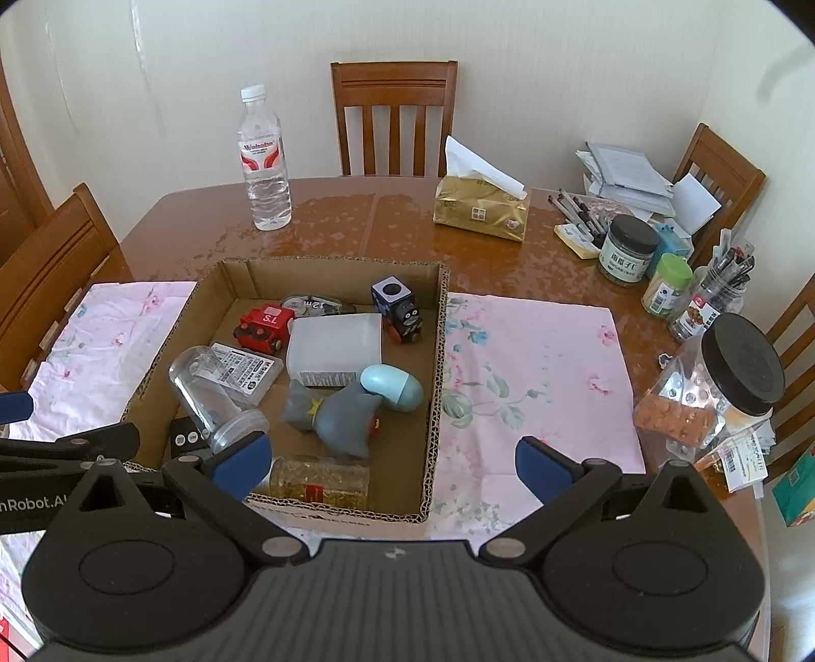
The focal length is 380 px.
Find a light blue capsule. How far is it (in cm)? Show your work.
Pixel: (392, 387)
Edge pixels: (367, 367), (420, 404)
Span in the image = √((420 − 367)² + (404 − 367)²) = 65 px
True span ≈ 4.9 cm
Depth = focal length × true span ÷ span in the image = 380 × 4.9 ÷ 65 = 28.6 cm
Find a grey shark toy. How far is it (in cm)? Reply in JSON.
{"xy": [342, 418], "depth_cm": 27.9}
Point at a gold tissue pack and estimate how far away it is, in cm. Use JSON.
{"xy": [482, 214], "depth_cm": 49.0}
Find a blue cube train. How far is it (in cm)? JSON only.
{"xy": [398, 306], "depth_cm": 34.7}
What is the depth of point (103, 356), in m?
0.386
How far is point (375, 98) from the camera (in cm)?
99.0
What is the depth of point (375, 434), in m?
0.312
